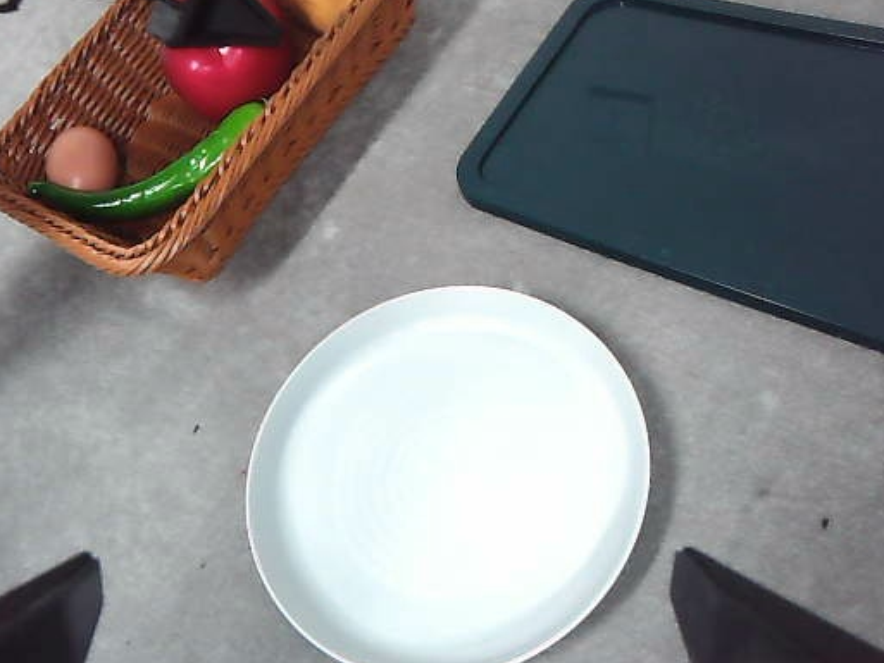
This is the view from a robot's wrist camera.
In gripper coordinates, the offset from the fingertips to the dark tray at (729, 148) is 6.6 inches right, 1.7 inches up and 11.6 inches forward.
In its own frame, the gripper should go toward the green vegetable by 5.0 inches left and 0.7 inches up.
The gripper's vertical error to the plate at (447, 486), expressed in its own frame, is 3.9 inches down.
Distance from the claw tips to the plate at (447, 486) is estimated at 9.3 inches.
